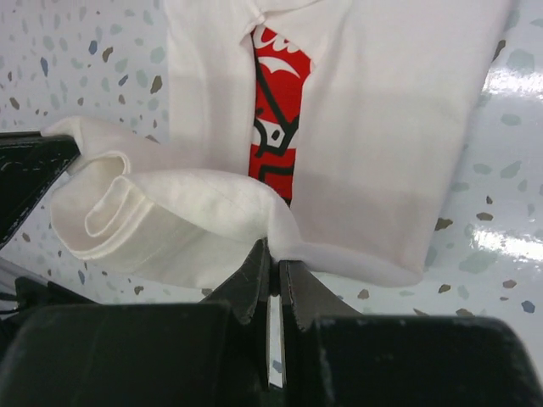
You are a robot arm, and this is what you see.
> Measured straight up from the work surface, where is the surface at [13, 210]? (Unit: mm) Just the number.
169
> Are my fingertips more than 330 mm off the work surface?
No.
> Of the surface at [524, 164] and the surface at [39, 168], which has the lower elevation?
surface at [524, 164]
